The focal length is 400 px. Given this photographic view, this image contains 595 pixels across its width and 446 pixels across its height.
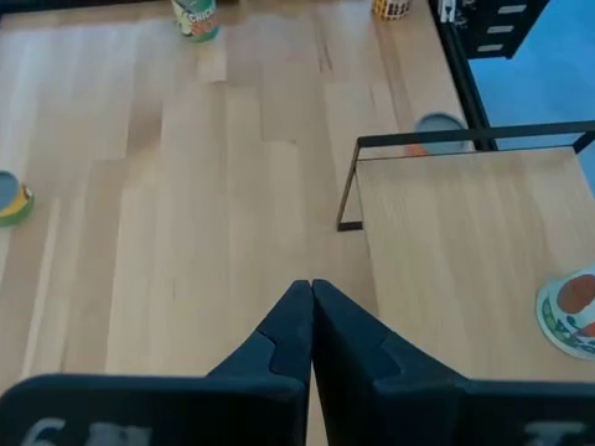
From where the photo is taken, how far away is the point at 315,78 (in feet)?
1.975

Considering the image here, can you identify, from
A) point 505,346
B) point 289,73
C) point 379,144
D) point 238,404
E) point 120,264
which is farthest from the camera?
point 289,73

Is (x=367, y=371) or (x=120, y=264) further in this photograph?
(x=120, y=264)

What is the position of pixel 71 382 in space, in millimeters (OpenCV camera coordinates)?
(-20, 14, 34)

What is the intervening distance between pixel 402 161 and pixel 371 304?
0.175m

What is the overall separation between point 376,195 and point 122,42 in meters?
0.523

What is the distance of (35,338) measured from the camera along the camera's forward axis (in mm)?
438

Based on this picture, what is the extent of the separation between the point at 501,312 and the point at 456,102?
37.0 cm

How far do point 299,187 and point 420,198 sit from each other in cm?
20.3

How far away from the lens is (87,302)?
0.457 m

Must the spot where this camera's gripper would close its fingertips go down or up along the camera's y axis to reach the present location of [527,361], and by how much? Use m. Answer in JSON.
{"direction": "down", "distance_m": 0.080}

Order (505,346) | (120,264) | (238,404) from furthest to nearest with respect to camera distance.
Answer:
(120,264)
(505,346)
(238,404)

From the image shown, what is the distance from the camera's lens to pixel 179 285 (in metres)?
0.468

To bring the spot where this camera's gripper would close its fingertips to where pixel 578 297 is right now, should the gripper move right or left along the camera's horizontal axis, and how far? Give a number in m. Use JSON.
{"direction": "right", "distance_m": 0.180}

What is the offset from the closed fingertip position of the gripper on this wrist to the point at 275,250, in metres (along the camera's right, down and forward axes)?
(-0.030, 0.014, 0.379)

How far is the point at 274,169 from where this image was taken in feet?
1.759

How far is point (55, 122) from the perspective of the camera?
0.564 m

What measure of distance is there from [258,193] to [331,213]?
0.320ft

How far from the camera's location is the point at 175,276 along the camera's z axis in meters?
0.472

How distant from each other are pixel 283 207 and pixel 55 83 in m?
0.415

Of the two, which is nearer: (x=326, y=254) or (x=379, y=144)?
(x=379, y=144)

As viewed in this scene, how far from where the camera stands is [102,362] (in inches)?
16.93

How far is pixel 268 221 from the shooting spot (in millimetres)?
505

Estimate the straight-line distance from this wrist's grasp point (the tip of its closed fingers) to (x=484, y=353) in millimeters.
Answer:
244

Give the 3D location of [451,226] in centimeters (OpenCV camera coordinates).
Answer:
(12.7, 0.3, 34.2)

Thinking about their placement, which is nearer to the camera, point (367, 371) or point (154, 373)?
point (367, 371)

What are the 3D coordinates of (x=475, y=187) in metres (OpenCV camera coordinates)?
(0.153, -0.030, 0.358)
